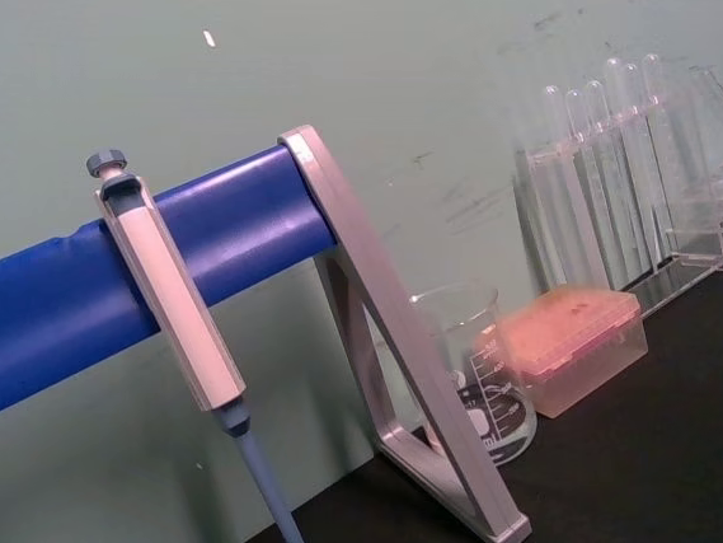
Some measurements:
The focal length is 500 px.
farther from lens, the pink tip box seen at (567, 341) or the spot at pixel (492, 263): The spot at pixel (492, 263).
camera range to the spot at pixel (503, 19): 50.2 cm.
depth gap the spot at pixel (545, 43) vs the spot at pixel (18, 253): 27.5 cm.
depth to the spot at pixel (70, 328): 24.9 cm.
